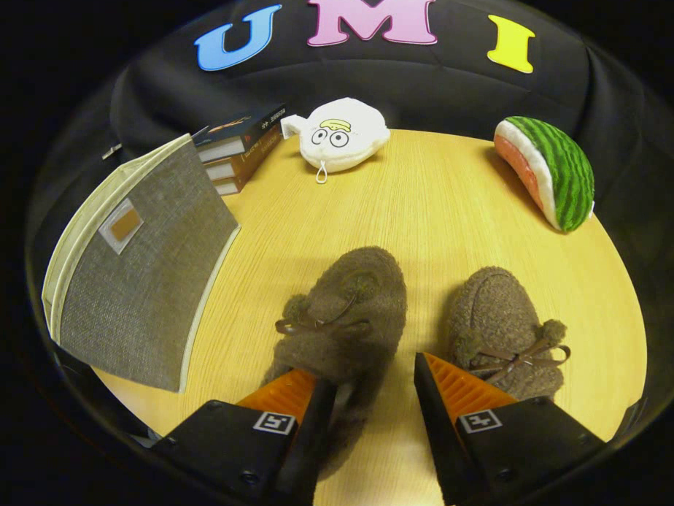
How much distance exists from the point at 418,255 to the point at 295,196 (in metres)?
0.22

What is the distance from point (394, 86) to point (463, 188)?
1.474 ft

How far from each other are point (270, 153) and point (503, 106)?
68.1 centimetres

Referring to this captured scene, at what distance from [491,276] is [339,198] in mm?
246

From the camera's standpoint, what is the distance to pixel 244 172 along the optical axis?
403 millimetres

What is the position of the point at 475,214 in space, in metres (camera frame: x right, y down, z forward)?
(0.190, -0.065, 0.289)

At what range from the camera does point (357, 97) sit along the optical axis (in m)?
0.55

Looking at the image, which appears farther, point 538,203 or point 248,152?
point 248,152

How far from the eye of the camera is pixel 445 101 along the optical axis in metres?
0.50

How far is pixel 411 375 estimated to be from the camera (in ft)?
0.56

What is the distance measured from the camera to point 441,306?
21.0 centimetres

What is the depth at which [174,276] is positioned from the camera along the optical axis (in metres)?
0.21

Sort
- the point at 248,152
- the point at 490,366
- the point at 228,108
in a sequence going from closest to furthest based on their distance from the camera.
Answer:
the point at 490,366 → the point at 248,152 → the point at 228,108

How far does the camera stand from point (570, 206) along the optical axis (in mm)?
204

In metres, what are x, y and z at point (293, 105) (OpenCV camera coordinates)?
(-0.156, -0.509, 0.590)

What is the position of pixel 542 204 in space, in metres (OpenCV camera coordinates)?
(0.297, -0.090, 0.251)

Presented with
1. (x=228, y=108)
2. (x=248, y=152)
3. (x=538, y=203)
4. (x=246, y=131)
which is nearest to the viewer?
(x=538, y=203)

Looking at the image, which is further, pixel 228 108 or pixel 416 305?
pixel 228 108

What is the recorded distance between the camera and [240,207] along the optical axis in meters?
0.38

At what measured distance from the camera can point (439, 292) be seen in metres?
0.22

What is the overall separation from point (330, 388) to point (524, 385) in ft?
0.40

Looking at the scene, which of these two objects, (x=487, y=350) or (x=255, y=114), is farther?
(x=255, y=114)

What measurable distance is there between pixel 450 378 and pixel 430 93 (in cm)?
73.8
